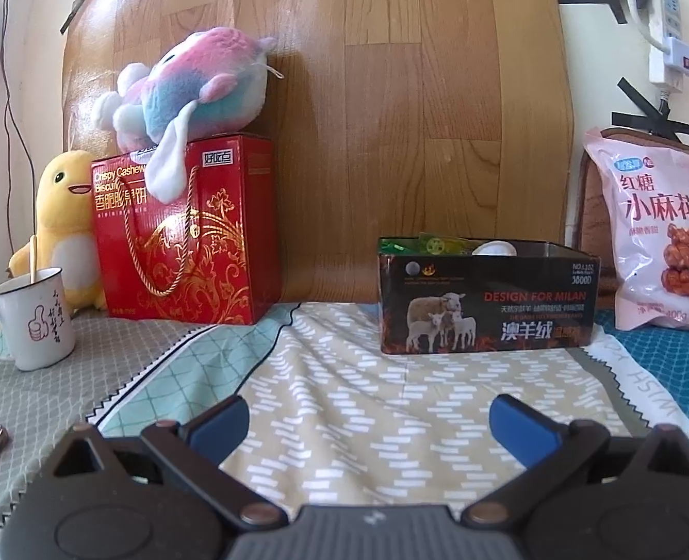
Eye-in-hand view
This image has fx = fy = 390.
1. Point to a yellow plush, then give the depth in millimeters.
column 63, row 213, 367 mm
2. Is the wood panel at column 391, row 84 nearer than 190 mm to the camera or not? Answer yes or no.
no
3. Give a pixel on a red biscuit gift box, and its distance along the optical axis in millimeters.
column 190, row 228, 377 mm
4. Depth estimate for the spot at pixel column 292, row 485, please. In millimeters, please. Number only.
173
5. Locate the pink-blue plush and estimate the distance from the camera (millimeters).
column 195, row 89, 305 mm
